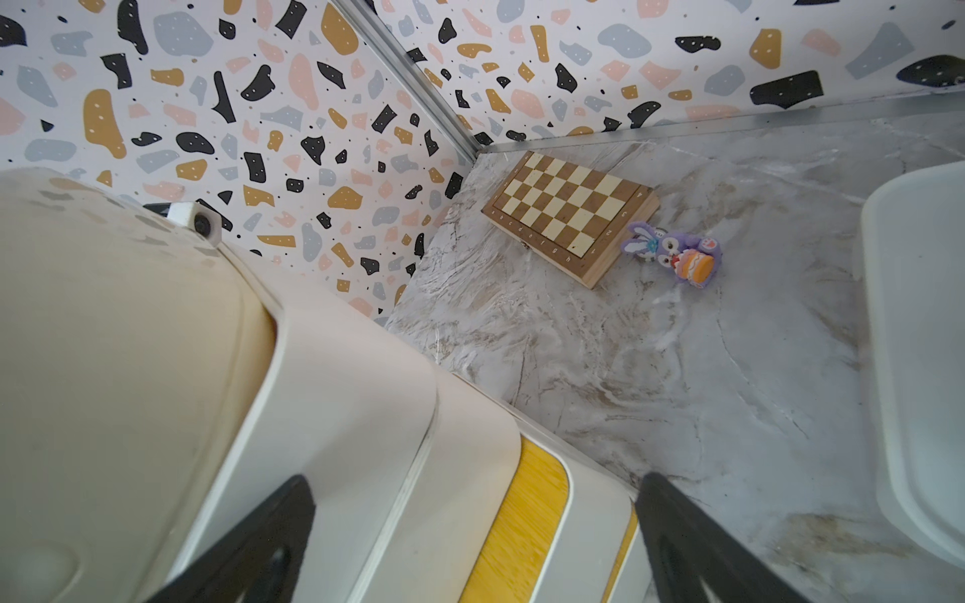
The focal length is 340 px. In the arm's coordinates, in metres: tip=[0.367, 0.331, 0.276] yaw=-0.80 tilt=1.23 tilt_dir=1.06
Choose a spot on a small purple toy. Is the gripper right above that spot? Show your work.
Small purple toy: pixel (691, 254)
Where the gripper would land: (579, 521)
Offset right in the image: about 0.084 m
Offset up in the image: about 0.200 m
Image right, in the arm's axes = (cos(yaw), sin(yaw)) = (cos(-0.80), sin(-0.80)) = (0.697, -0.717)
Image up, in the arm's axes = (-sin(yaw), cos(yaw)) = (0.717, 0.697)
Move = offset right * image right + offset up * image up = 0.084 * (0.697, -0.717) + 0.200 * (0.717, 0.697) = (0.202, 0.079) m
Target = tip + move = (0.367, 0.331) + (0.202, 0.079) = (0.569, 0.410) m
Length of the move = sqrt(0.202^2 + 0.079^2) = 0.217 m
Lined up (within 0.02 m)? 0.217 >= 0.02, so no
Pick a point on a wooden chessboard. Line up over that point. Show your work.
Wooden chessboard: pixel (561, 206)
Where the gripper would land: (579, 521)
Offset right in the image: about -0.021 m
Offset up in the image: about 0.347 m
Image right, in the arm's axes = (cos(yaw), sin(yaw)) = (cos(-0.80), sin(-0.80)) = (0.697, -0.717)
Image up, in the arm's axes = (-sin(yaw), cos(yaw)) = (0.717, 0.697)
Move = offset right * image right + offset up * image up = -0.021 * (0.697, -0.717) + 0.347 * (0.717, 0.697) = (0.234, 0.257) m
Target = tip + move = (0.367, 0.331) + (0.234, 0.257) = (0.601, 0.588) m
Length of the move = sqrt(0.234^2 + 0.257^2) = 0.348 m
Already lined up (within 0.02 m)? 0.348 >= 0.02, so no
